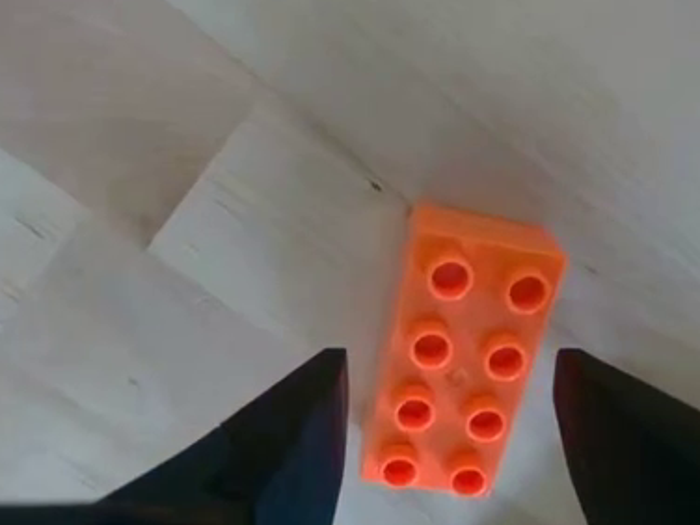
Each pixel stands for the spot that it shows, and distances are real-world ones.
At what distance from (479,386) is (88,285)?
10.1cm

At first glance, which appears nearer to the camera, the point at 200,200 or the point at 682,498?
the point at 682,498

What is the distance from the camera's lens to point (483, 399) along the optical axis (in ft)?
0.444

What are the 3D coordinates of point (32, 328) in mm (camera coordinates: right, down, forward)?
(-82, 17, 165)

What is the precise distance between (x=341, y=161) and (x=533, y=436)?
0.095 metres

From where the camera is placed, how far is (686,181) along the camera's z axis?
139mm

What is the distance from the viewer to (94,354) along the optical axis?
0.167 meters

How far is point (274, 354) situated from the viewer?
0.164 meters

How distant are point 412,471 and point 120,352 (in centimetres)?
8.3

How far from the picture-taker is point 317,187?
0.479ft

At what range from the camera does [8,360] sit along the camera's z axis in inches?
6.67

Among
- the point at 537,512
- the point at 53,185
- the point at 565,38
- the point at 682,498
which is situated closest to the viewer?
the point at 682,498

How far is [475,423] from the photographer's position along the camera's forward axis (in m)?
0.140

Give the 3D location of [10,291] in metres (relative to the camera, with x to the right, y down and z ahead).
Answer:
(-0.086, 0.007, 0.161)

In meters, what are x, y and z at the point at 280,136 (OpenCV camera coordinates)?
(-0.016, -0.029, 0.142)

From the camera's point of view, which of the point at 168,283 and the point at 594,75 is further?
the point at 168,283

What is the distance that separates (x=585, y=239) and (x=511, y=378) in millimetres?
42

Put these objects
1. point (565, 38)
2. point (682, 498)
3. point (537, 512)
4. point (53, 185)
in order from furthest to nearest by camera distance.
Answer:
point (537, 512) > point (53, 185) > point (565, 38) > point (682, 498)

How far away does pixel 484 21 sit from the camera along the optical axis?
0.129 m

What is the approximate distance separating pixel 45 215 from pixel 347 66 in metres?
0.081

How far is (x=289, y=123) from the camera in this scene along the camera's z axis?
0.462ft

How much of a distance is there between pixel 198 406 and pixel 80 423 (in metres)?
0.034

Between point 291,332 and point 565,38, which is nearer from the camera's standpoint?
point 565,38
